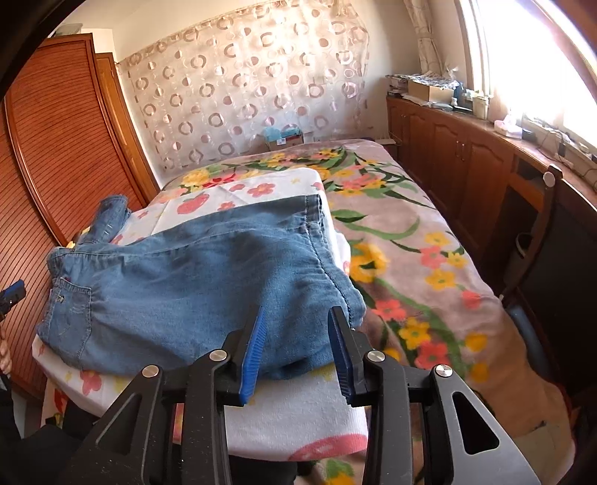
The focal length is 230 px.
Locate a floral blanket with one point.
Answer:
[429, 243]
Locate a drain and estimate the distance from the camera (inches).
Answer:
No drain in view, so I can't say.
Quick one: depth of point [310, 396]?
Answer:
Estimated at 6.1 inches.
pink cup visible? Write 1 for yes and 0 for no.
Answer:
0
